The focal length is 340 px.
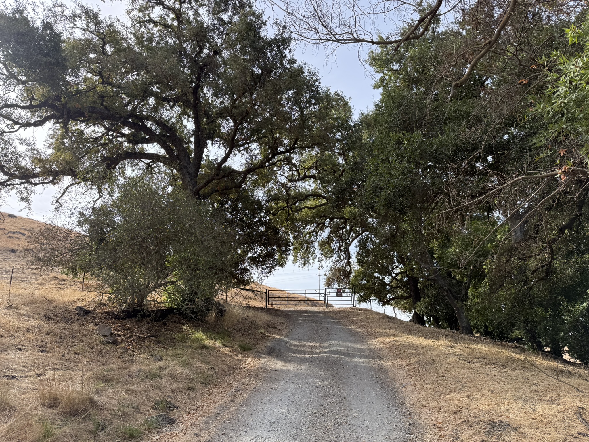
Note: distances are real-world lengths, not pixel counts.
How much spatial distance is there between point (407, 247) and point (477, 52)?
20.2ft

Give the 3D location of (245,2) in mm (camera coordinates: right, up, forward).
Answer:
(-1954, 8652, 13500)

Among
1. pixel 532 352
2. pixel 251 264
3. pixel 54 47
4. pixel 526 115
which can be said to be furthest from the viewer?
pixel 251 264

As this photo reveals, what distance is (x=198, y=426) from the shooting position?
505 cm

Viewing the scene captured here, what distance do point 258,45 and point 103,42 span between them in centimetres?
555

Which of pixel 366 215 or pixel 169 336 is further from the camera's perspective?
pixel 366 215

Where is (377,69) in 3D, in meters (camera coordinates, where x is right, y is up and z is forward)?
(3.81, 6.99, 15.70)

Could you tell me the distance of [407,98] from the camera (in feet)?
38.2

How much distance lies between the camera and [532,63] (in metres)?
6.71

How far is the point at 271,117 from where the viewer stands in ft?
44.6

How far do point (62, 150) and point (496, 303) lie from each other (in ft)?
55.2

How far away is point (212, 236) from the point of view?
32.3ft

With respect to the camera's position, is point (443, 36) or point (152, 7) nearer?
point (443, 36)

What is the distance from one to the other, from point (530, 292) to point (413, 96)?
7.86 m

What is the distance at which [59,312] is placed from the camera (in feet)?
31.4

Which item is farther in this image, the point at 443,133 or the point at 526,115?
the point at 443,133

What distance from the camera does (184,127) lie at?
16.1m

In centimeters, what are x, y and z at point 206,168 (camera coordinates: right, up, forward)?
(-428, 254, 1661)

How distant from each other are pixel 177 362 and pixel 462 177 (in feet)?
25.5

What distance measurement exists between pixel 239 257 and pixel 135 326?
5037mm

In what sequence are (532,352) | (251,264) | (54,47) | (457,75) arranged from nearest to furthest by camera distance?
(457,75) → (54,47) → (532,352) → (251,264)

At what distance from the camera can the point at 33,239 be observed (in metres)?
9.21

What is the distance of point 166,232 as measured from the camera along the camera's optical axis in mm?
9305
